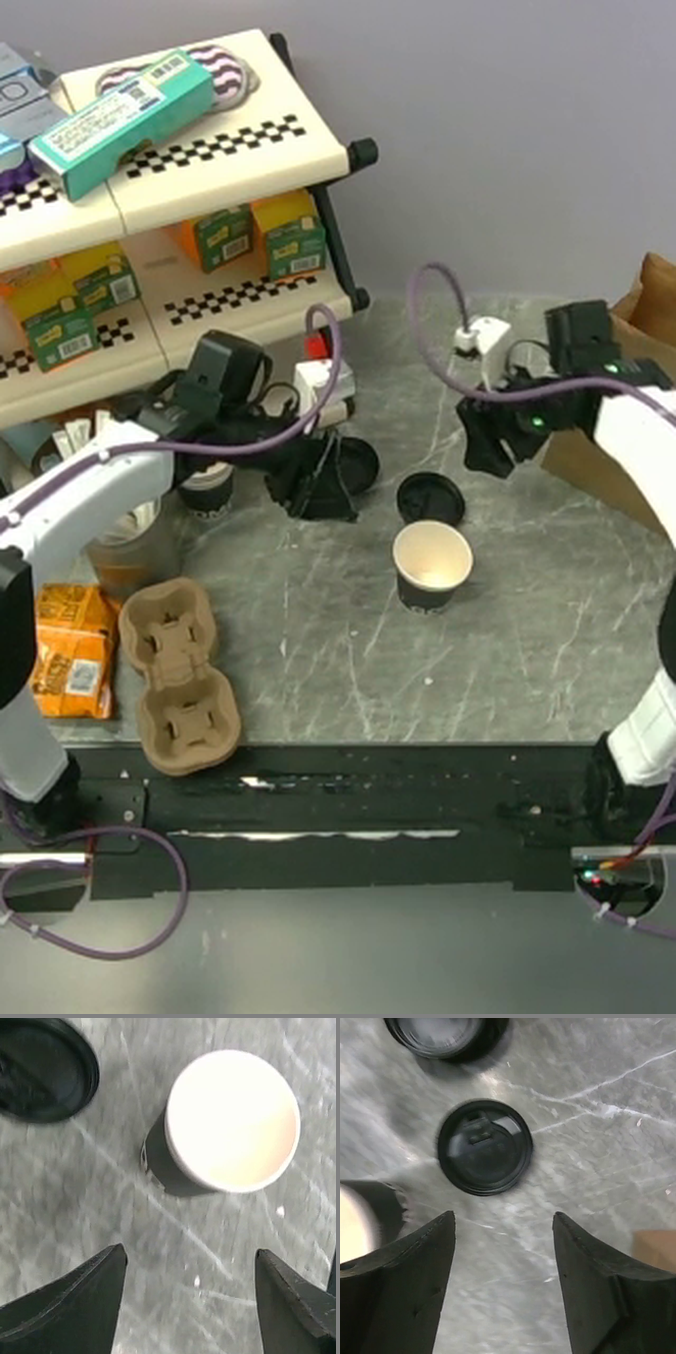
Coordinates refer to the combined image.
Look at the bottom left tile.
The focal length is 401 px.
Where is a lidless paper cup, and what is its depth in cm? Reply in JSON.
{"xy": [232, 1120], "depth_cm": 24.9}
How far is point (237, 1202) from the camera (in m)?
0.357
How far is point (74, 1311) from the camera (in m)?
0.095
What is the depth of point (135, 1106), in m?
0.328
